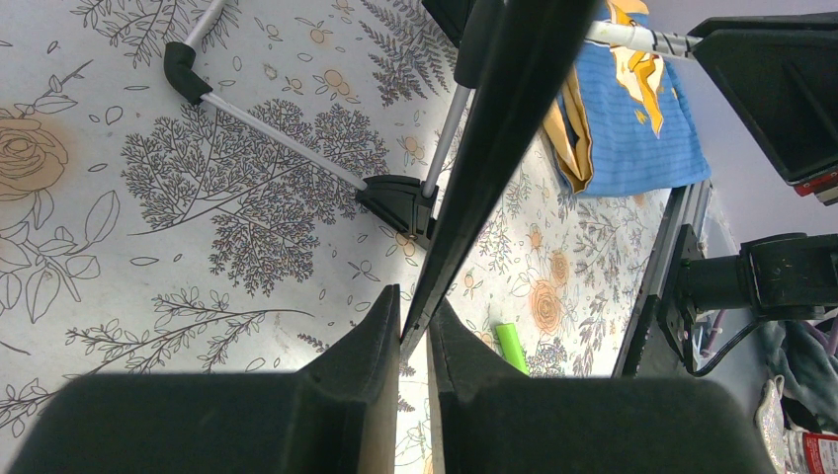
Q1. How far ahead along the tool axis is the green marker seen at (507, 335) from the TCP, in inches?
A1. 2.0in or so.

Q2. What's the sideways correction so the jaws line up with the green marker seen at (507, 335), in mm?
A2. My estimate is 59mm to the right.

